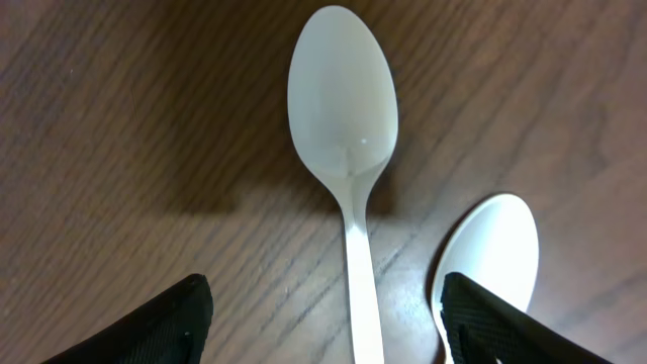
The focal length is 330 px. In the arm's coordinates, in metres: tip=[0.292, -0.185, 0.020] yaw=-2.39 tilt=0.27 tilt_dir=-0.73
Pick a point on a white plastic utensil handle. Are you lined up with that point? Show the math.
White plastic utensil handle: pixel (365, 312)
Spot straight below the gripper: (322, 256)
Error right in the image ≈ 0.018 m
Error up in the image ≈ -0.023 m
Image right, in the arm's axes = (cos(yaw), sin(yaw)) = (cos(-2.39), sin(-2.39)) = (-0.731, -0.683)
Image up, in the arm's axes = (-sin(yaw), cos(yaw)) = (0.683, -0.731)
Move = error right × image right + error up × image up = 0.018 × (-0.731, -0.683) + (-0.023) × (0.683, -0.731) = (-0.029, 0.005) m
Goal = tip + move = (0.292, -0.185) + (-0.029, 0.005) = (0.263, -0.180) m
Distance to move = √((-0.029)² + 0.005²) = 0.029 m
Lined up (within 0.02 m)? 0.029 ≥ 0.02, so no
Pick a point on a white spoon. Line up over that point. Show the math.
White spoon: pixel (490, 253)
Spot straight below the gripper: (322, 256)
Error right in the image ≈ 0.064 m
Error up in the image ≈ 0.004 m
Image right, in the arm's axes = (cos(yaw), sin(yaw)) = (cos(-2.39), sin(-2.39)) = (-0.731, -0.683)
Image up, in the arm's axes = (-sin(yaw), cos(yaw)) = (0.683, -0.731)
Move = error right × image right + error up × image up = 0.064 × (-0.731, -0.683) + 0.004 × (0.683, -0.731) = (-0.044, -0.047) m
Goal = tip + move = (0.292, -0.185) + (-0.044, -0.047) = (0.248, -0.232) m
Distance to move = √((-0.044)² + (-0.047)²) = 0.064 m
Lined up before the move (within 0.02 m)? 0.064 ≥ 0.02, so no
